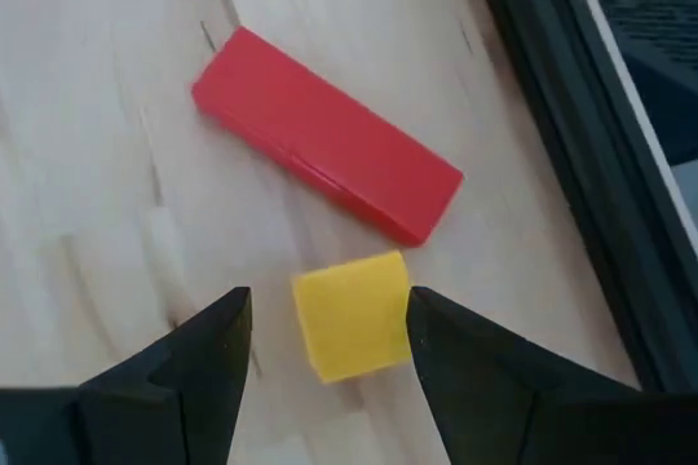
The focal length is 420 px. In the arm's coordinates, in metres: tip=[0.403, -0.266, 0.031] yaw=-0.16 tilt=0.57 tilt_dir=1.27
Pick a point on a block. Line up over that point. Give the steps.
Block: pixel (352, 296)
Spot straight below the gripper: (332, 305)
Offset right in the picture: about 0.006 m
Offset up in the picture: about 0.002 m
Picture right, in the arm's axes = (cos(yaw), sin(yaw)) = (cos(-0.16), sin(-0.16)) = (0.987, -0.159)
Picture up, in the arm's axes = (-sin(yaw), cos(yaw)) = (0.159, 0.987)
Move = offset right * picture right + offset up * picture up = 0.006 * (0.987, -0.159) + 0.002 * (0.159, 0.987) = (0.006, 0.001) m
Goal = tip + move = (0.403, -0.266) + (0.006, 0.001) = (0.409, -0.265) m
Distance to move = sqrt(0.006^2 + 0.001^2) = 0.006 m
Already lined up (within 0.02 m)? 0.006 < 0.02, so yes
